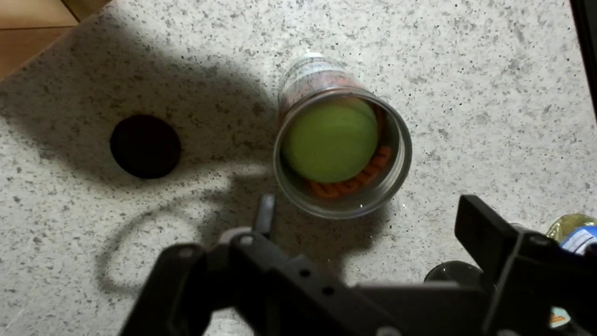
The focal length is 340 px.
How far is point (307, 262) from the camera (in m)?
0.10
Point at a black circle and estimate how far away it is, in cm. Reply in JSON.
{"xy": [146, 147], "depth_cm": 39.7}
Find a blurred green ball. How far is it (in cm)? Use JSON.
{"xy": [331, 140], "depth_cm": 20.0}
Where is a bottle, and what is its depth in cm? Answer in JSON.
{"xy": [581, 239], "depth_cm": 45.2}
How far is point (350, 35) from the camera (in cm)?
37.0
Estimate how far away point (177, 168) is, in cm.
41.8
